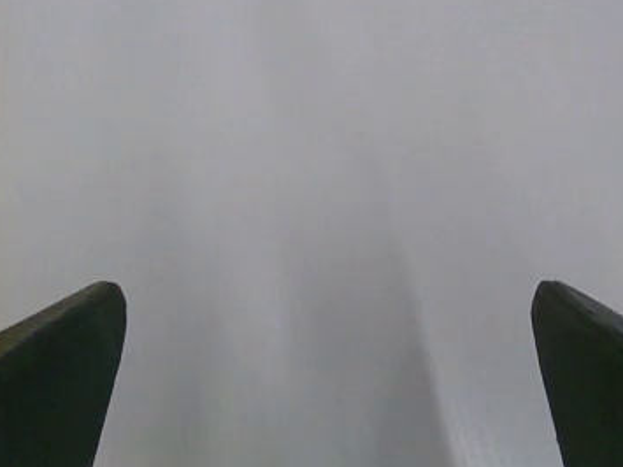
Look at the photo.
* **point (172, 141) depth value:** 236 mm.
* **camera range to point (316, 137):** 239 mm.
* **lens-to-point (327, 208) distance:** 230 mm.
